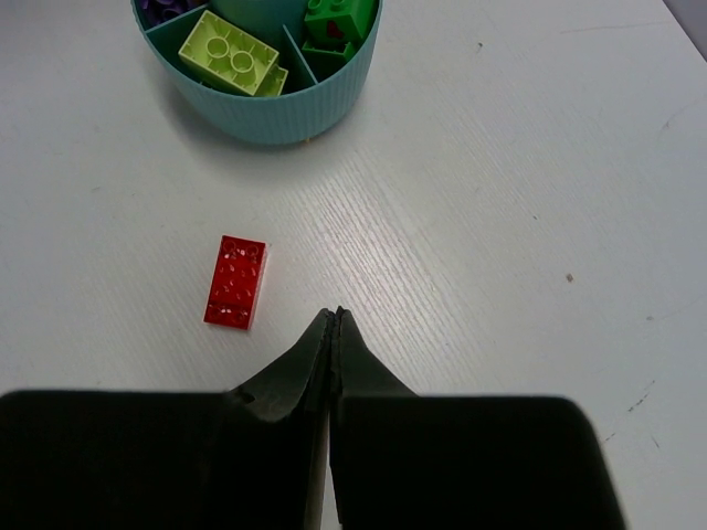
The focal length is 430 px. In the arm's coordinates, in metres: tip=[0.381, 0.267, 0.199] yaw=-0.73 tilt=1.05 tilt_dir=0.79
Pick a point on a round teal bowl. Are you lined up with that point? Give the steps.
Round teal bowl: pixel (291, 118)
Spot straight below the gripper: (325, 330)
Error right in the image ≈ -0.025 m
Error up in the image ≈ 0.130 m
Image right, in the arm's axes = (cos(yaw), sin(yaw)) = (cos(-0.73), sin(-0.73)) = (0.745, -0.667)
Image up, in the arm's axes = (-sin(yaw), cos(yaw)) = (0.667, 0.745)
Move = error right · image right + error up · image up = -0.025 · (0.745, -0.667) + 0.130 · (0.667, 0.745) = (0.068, 0.114) m
New position = tip + move = (0.381, 0.267) + (0.068, 0.114) = (0.449, 0.381) m
Length of the move = √(0.068² + 0.114²) = 0.133 m
Lined up (within 0.02 m)? 0.133 ≥ 0.02, so no
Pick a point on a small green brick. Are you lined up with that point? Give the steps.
Small green brick: pixel (335, 22)
Spot straight below the gripper: (325, 330)
Error right in the image ≈ 0.000 m
Error up in the image ≈ 0.175 m
Image right, in the arm's axes = (cos(yaw), sin(yaw)) = (cos(-0.73), sin(-0.73)) = (0.745, -0.667)
Image up, in the arm's axes = (-sin(yaw), cos(yaw)) = (0.667, 0.745)
Move = error right · image right + error up · image up = 0.000 · (0.745, -0.667) + 0.175 · (0.667, 0.745) = (0.117, 0.130) m
New position = tip + move = (0.381, 0.267) + (0.117, 0.130) = (0.498, 0.397) m
Length of the move = √(0.117² + 0.130²) = 0.175 m
Lined up (within 0.02 m)? 0.175 ≥ 0.02, so no
